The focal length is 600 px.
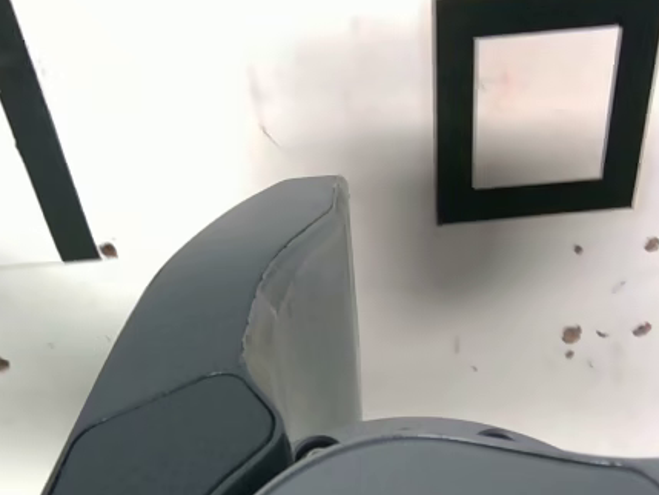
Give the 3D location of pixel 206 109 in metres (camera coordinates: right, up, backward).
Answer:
(-0.054, 0.061, -0.265)

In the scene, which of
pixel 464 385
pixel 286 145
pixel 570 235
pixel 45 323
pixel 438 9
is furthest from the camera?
pixel 464 385

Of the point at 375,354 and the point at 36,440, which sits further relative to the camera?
the point at 36,440

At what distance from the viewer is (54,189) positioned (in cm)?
28.5

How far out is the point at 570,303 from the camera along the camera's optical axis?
320mm

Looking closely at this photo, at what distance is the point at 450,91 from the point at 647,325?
179mm

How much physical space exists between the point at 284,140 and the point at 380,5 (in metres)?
0.071

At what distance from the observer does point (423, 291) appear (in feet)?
1.034

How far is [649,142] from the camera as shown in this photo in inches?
10.78

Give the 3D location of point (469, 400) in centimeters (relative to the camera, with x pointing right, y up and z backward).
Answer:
(8.3, -9.1, -35.6)

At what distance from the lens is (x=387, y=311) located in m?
0.322

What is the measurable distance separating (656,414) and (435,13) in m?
0.279

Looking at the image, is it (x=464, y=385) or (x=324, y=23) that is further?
(x=464, y=385)

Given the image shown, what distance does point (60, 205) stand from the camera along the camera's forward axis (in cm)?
28.9

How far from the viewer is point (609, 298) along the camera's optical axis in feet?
1.046

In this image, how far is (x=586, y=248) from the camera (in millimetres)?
302

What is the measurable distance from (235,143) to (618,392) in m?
0.265

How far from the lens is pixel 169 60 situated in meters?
0.254

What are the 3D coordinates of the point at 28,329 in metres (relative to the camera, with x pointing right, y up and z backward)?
(-0.163, -0.044, -0.326)

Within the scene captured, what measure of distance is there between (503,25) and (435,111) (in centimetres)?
4.5

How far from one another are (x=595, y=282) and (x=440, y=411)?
0.389 feet

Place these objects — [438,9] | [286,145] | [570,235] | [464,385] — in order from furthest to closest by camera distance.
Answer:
[464,385] → [570,235] → [286,145] → [438,9]

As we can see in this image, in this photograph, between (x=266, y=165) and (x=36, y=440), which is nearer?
(x=266, y=165)
